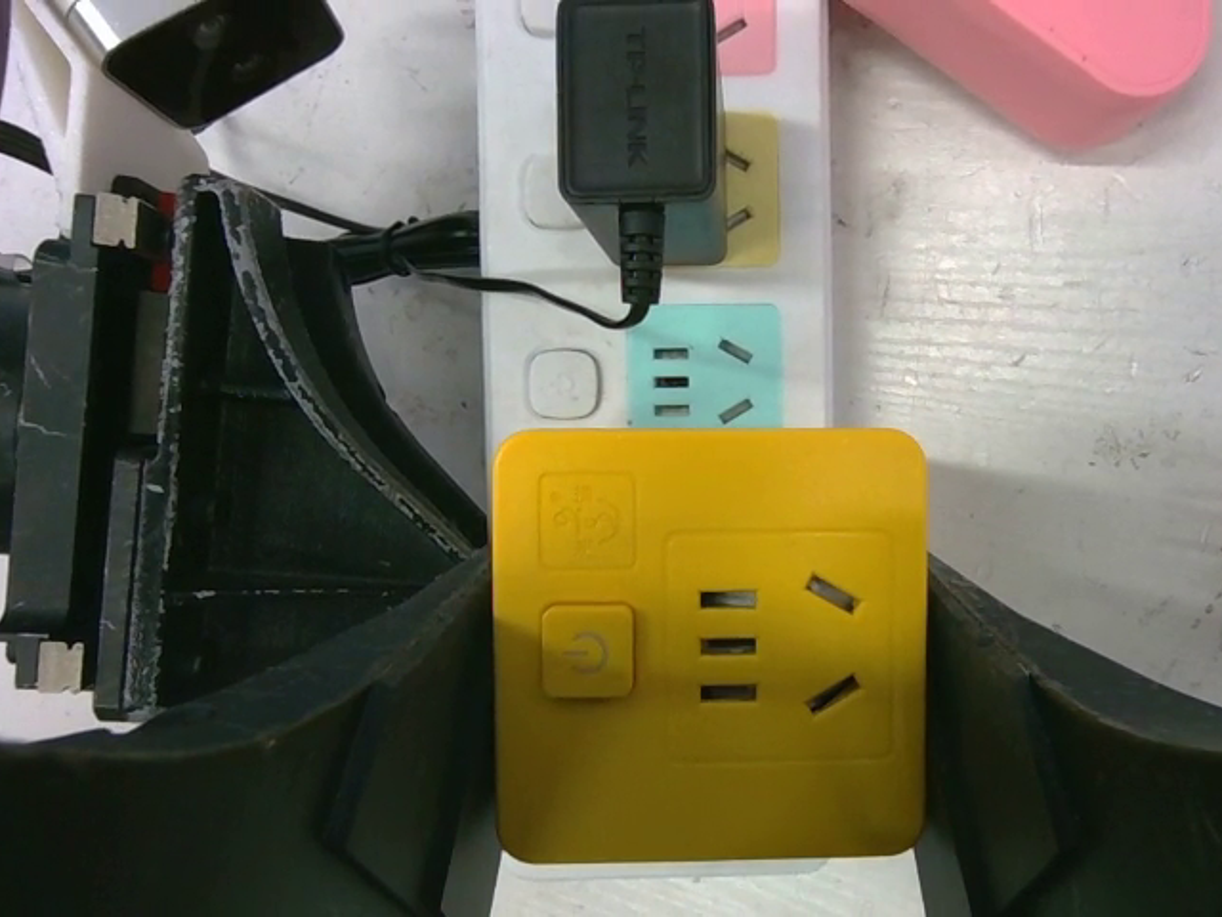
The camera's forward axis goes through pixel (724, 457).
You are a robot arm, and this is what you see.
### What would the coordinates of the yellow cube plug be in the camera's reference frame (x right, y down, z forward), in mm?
(5, 41, 110)

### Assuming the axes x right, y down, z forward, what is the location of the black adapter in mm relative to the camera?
(-14, -55, 133)

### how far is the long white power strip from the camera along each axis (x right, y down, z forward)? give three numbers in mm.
(-47, -28, 187)

